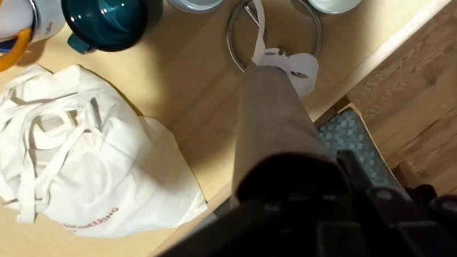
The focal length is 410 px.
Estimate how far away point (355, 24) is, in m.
0.553
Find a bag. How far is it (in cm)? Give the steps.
Pixel: (85, 165)
Opposite edges: (81, 235), (114, 89)
Span in the image = √((114 − 81)² + (235 − 89)²) = 150 px
True span ≈ 20.9 cm
Distance from the camera = focal length × true span ÷ span in the image = 410 × 20.9 ÷ 150 = 57.1 cm
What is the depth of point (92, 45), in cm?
49.5
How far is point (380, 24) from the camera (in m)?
0.552
